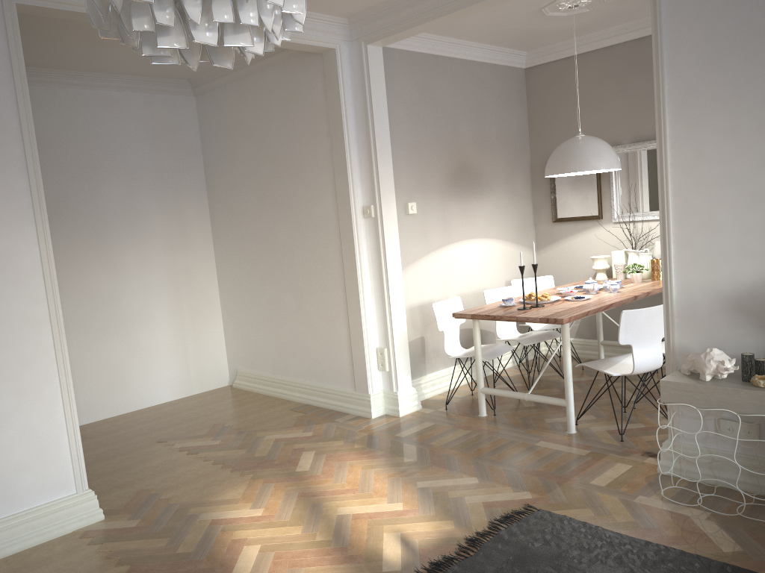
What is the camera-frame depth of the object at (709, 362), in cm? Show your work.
Opposite edges: (680, 369), (735, 359)
True size across the view: about 25.4 cm
Apparent size = sqrt((735 - 680)^2 + (369 - 359)^2) = 56 px
Focal length: about 660 px
Depth = focal length * true size / apparent size = 660 * 25.4 / 56 = 299.4 cm
